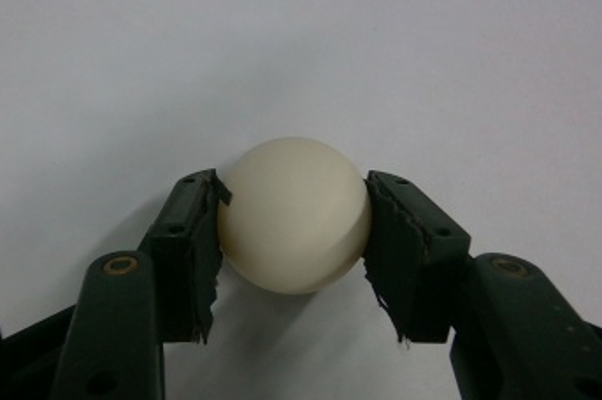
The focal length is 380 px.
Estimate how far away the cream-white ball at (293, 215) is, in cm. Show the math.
Real span: about 3.2 cm
Endpoints: (220, 215), (369, 215)
Span in the image = 369 - 220 = 149 px
Distance from the camera = focal length * real span / span in the image = 380 * 3.2 / 149 = 8.2 cm
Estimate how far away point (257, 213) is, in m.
0.077
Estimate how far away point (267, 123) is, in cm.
13.4
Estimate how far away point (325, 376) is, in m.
0.111
